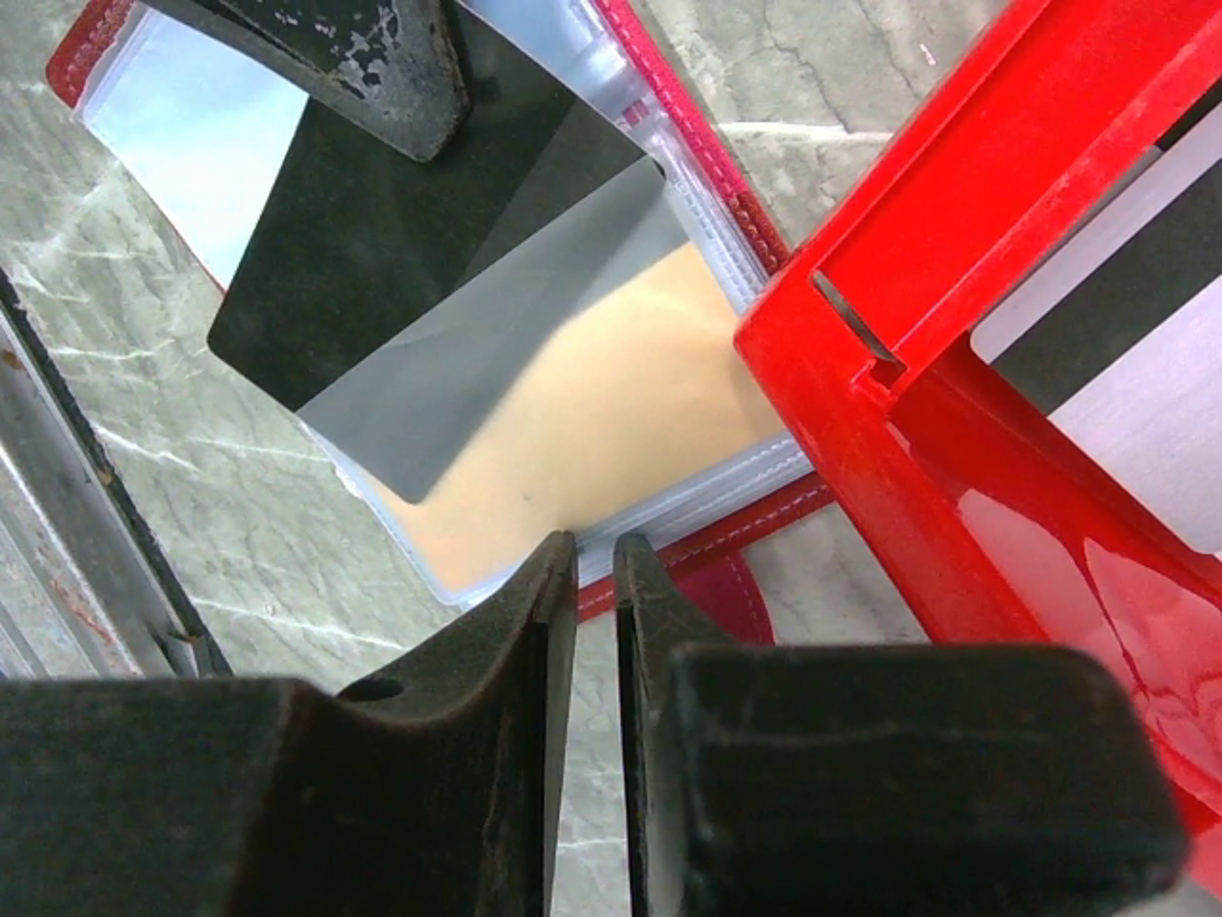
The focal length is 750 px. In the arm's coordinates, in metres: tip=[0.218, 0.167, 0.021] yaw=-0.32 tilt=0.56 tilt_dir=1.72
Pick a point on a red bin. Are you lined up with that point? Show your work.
Red bin: at (898, 287)
Going straight down, the gripper lands at: (609, 537)
Offset right in the picture ≈ 0.046 m
Offset up in the picture ≈ 0.056 m
Picture right, in the arm's axes = (cos(yaw), sin(yaw)) = (cos(-0.32), sin(-0.32)) = (0.949, -0.315)
Picture up, in the arm's axes = (-sin(yaw), cos(yaw)) = (0.315, 0.949)
Move = offset right × picture right + offset up × picture up = 0.046 × (0.949, -0.315) + 0.056 × (0.315, 0.949) = (0.061, 0.039) m
Target = tip + move = (0.218, 0.167) + (0.061, 0.039) = (0.279, 0.206) m
Distance to move = √(0.061² + 0.039²) = 0.072 m
Lined up (within 0.02 m)? 0.072 ≥ 0.02, so no
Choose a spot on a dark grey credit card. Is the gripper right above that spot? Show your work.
Dark grey credit card: at (422, 268)
Going straight down, the gripper lands at: (609, 537)
Offset right in the picture ≈ -0.033 m
Offset up in the picture ≈ 0.052 m
Picture right, in the arm's axes = (cos(yaw), sin(yaw)) = (cos(-0.32), sin(-0.32)) = (0.949, -0.315)
Picture up, in the arm's axes = (-sin(yaw), cos(yaw)) = (0.315, 0.949)
Move = offset right × picture right + offset up × picture up = -0.033 × (0.949, -0.315) + 0.052 × (0.315, 0.949) = (-0.015, 0.060) m
Target = tip + move = (0.218, 0.167) + (-0.015, 0.060) = (0.203, 0.227) m
Distance to move = √((-0.015)² + 0.060²) = 0.062 m
Lined up (within 0.02 m)? 0.062 ≥ 0.02, so no
